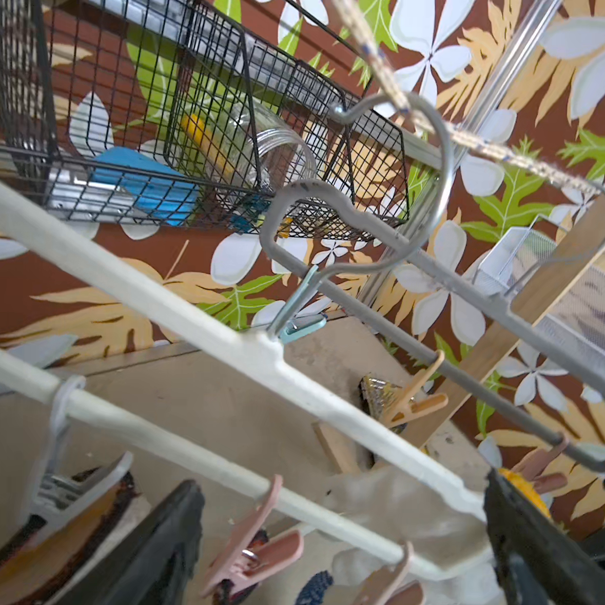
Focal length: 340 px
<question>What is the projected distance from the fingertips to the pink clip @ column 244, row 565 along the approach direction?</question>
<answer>around 39 millimetres</answer>
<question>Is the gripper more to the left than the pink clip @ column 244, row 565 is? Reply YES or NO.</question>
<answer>NO</answer>
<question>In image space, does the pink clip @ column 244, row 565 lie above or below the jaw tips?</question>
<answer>below</answer>
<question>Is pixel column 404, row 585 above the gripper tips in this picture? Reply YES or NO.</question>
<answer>NO</answer>
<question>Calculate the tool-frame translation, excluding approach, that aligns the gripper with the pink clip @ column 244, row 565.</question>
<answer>left: 54 millimetres, down: 105 millimetres</answer>
